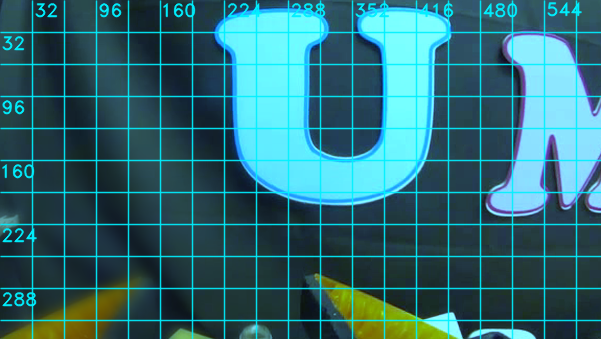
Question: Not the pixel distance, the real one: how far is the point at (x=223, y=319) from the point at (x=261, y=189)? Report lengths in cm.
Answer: roughly 31.0 centimeters

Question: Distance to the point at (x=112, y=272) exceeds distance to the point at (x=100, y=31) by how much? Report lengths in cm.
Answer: The point at (x=112, y=272) sits 13.4 centimeters further back.

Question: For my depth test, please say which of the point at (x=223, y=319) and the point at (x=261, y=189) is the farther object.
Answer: I think the point at (x=223, y=319).

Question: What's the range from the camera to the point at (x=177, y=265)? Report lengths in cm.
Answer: Close to 53.5 centimeters.

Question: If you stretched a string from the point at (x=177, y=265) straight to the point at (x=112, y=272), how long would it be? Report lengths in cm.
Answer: 16.7 centimeters

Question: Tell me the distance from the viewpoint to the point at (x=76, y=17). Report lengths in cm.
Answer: That's 42.7 centimeters.

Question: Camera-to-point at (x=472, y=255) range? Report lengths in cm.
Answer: 46.7 centimeters.

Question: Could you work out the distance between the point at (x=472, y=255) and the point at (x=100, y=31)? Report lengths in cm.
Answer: Looks like 73.0 centimeters.

